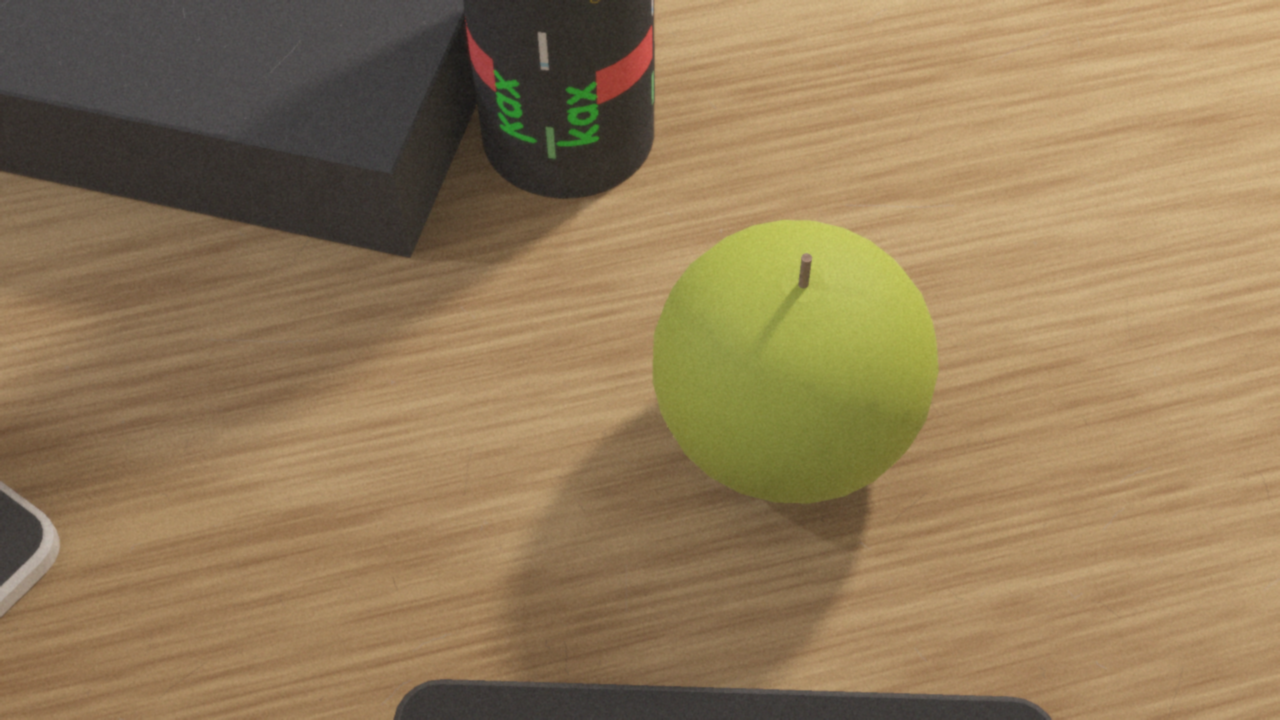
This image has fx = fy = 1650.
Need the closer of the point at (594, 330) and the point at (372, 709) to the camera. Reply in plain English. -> In the comparison between the point at (594, 330) and the point at (372, 709), the closer to the camera is the point at (372, 709).
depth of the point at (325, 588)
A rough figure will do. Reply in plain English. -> The camera sees the point at (325, 588) at a depth of 41 cm.
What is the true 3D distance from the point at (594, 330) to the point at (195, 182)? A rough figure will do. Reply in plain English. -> As the crow flies, the point at (594, 330) to the point at (195, 182) is 12 cm.
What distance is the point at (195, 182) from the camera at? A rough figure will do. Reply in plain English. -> The distance between the lens and the point at (195, 182) is 46 cm.
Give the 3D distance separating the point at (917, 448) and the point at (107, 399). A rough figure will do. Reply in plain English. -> The point at (917, 448) and the point at (107, 399) sit about 22 cm from each other.
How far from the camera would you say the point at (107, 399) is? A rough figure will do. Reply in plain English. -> In camera coordinates, the point at (107, 399) has a depth of 44 cm.
